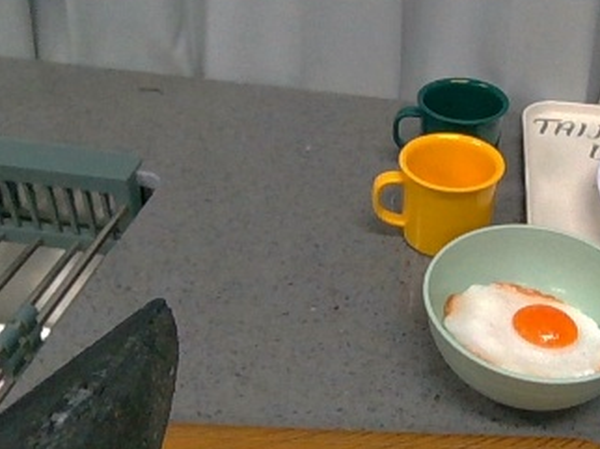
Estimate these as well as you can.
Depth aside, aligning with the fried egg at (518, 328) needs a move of 5.5 centimeters right and 23.2 centimeters down.
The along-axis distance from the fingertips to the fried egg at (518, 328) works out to 27.2 centimeters.
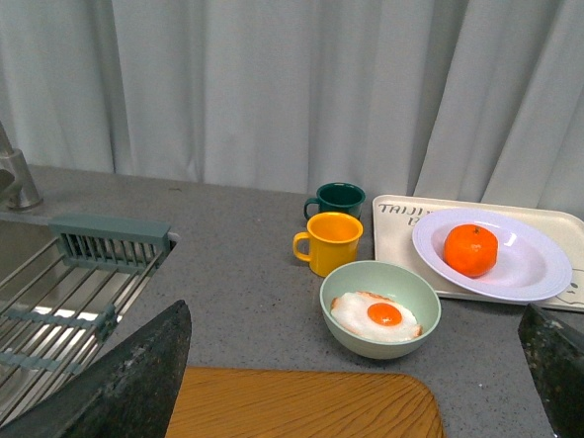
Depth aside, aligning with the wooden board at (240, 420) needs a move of 7.7 centimeters left and 24.5 centimeters down.
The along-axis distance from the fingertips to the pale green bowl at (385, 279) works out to 32.3 centimeters.
